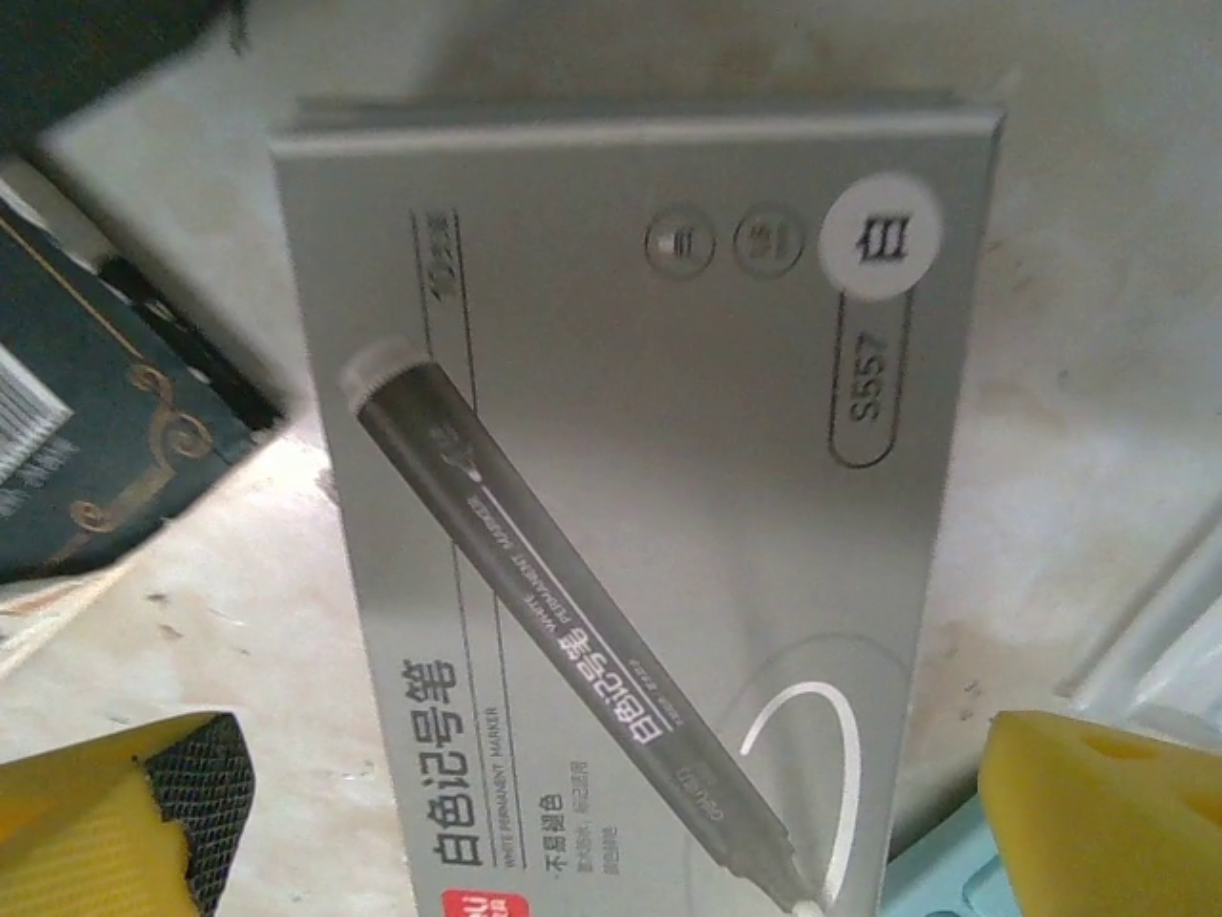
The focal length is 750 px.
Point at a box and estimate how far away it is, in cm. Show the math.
Pixel: (631, 480)
Endpoints: (342, 515), (941, 506)
Span in the image = sqrt((941 - 342)^2 + (515 - 506)^2) = 599 px
Actual span ≈ 8.2 cm
Depth = focal length * actual span / span in the image = 750 * 8.2 / 599 = 10.3 cm
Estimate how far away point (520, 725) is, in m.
0.12
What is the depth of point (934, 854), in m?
0.16
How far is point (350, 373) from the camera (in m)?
0.10
